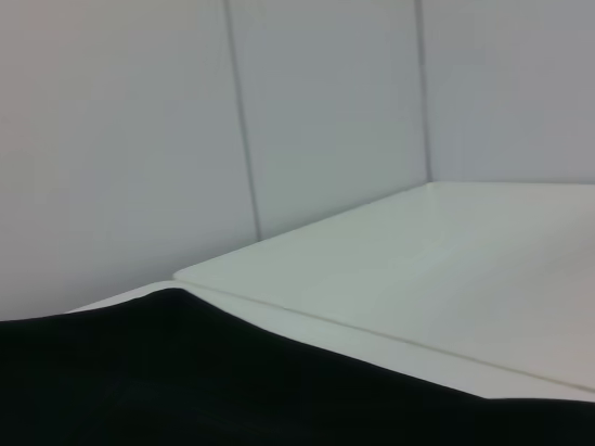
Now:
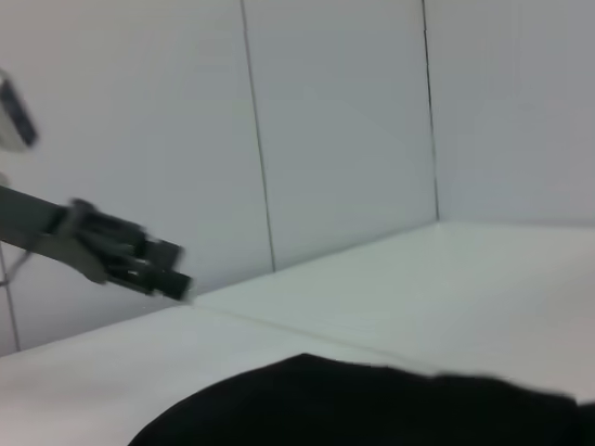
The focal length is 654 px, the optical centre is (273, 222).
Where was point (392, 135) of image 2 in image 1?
[380, 92]
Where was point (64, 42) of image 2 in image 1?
[22, 4]
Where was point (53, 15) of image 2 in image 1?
out of view
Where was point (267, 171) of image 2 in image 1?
[248, 136]
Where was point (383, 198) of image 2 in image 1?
[371, 159]
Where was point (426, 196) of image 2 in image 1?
[416, 156]
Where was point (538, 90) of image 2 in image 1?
[531, 41]
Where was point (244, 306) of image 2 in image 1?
[226, 280]
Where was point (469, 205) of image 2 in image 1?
[461, 164]
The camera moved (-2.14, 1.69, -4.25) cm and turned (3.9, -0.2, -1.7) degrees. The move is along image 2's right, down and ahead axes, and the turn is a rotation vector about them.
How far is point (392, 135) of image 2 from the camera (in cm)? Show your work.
In image 1: (380, 92)
Lens distortion: small
Without the rotation = (380, 92) rotated by (-3.9, 0.2, 1.7) degrees = (384, 141)
Shift in x = 384 − 392 = -8 px, too small to triangulate
Depth by eye ≈ 120.2 cm
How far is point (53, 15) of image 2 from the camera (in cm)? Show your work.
In image 1: out of view, so can't triangulate
Depth by eye ≈ 85.4 cm
